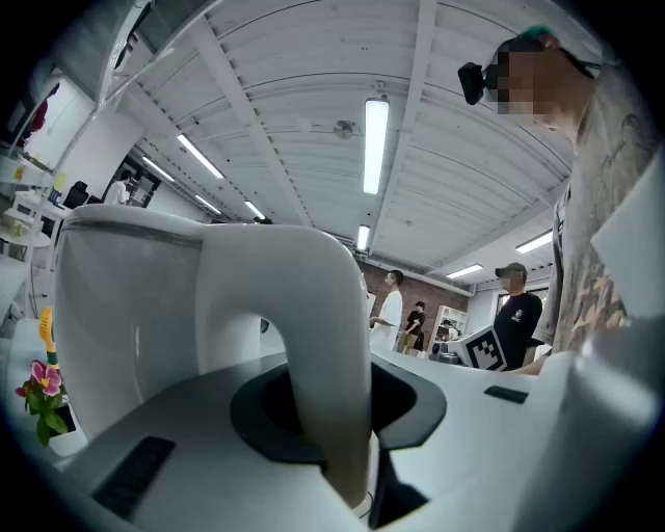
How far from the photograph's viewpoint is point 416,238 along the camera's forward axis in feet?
11.184

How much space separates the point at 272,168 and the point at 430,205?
2.773 meters

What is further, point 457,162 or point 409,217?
point 409,217

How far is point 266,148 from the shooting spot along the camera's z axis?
2043mm

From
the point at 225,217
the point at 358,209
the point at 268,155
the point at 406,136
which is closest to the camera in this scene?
the point at 406,136

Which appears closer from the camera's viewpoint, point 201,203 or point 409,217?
point 409,217

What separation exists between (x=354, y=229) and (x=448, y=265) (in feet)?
8.912

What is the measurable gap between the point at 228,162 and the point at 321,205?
2.429 m

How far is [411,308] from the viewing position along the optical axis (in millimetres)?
4655

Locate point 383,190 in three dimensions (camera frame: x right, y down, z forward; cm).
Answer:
(84.2, -125.9, 238.6)

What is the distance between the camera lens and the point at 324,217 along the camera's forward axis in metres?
4.160

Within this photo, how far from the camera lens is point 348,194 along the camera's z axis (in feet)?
9.379

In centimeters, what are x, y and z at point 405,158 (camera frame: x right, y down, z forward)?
(91.2, -136.0, 164.0)

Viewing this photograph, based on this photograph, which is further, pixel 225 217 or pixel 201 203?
pixel 225 217

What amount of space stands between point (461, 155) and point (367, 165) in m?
1.109

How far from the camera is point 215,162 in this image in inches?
112.03

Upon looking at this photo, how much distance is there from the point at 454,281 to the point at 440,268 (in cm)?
128.8

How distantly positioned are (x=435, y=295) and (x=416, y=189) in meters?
3.968

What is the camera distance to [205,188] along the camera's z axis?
4184 mm

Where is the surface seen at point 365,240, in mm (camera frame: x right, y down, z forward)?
(780, -630, 3727)

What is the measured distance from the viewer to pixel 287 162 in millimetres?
2449

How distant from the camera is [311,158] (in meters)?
2.207

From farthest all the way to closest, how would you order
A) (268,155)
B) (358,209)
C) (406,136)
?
1. (358,209)
2. (268,155)
3. (406,136)
